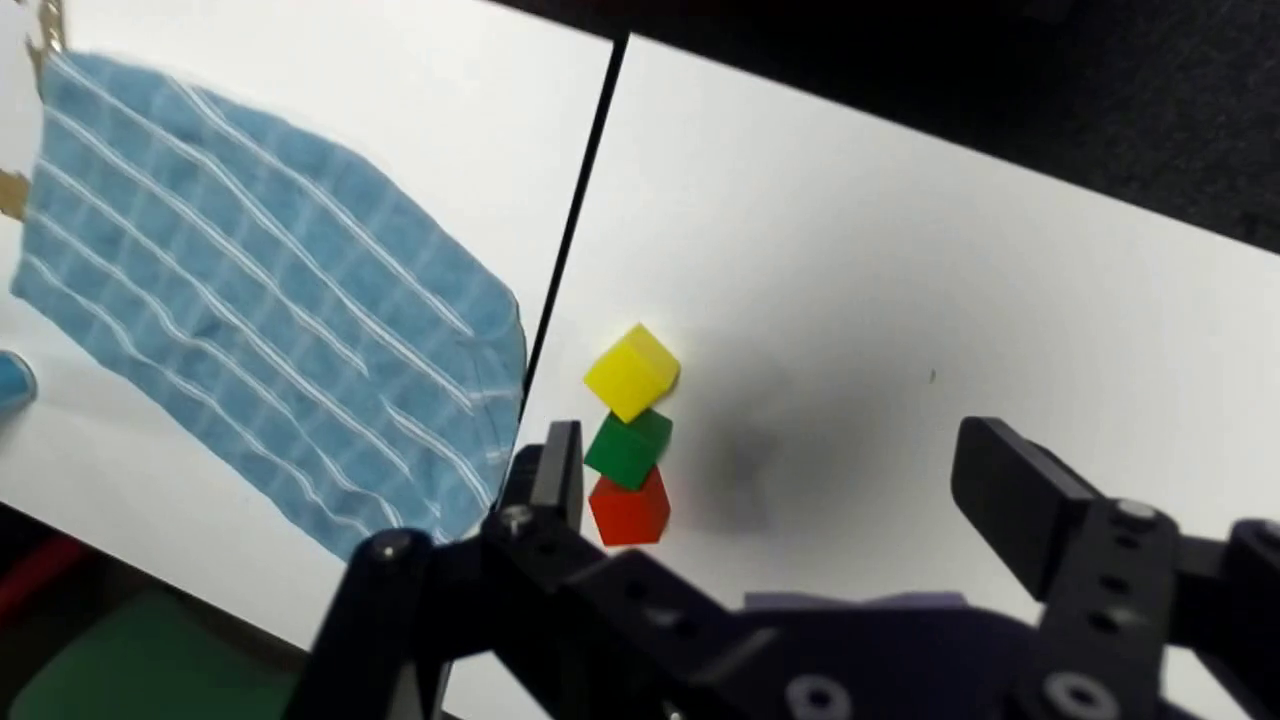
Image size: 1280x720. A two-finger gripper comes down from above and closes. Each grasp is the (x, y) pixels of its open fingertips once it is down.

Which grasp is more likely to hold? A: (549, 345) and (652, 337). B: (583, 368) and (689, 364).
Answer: B

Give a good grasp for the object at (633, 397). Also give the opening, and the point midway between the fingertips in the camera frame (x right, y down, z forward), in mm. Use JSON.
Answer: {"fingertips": [[602, 336], [667, 399]], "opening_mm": 71, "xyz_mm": [4, 7, 535]}

